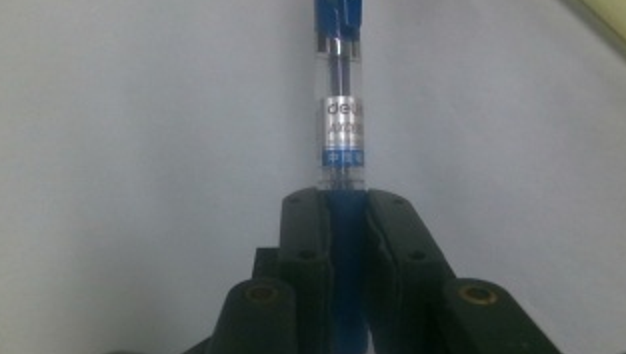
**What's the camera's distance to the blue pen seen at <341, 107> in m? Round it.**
0.09 metres.

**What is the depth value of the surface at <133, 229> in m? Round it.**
0.15 metres.

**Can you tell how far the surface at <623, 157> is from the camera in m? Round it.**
0.14 metres.

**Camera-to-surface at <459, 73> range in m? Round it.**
0.15 metres.

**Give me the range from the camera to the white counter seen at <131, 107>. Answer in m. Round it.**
0.16 metres.

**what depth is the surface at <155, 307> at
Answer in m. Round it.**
0.14 metres.

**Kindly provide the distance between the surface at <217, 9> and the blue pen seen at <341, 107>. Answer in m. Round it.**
0.09 metres.

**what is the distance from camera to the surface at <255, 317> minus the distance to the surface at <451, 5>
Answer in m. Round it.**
-0.09 metres.

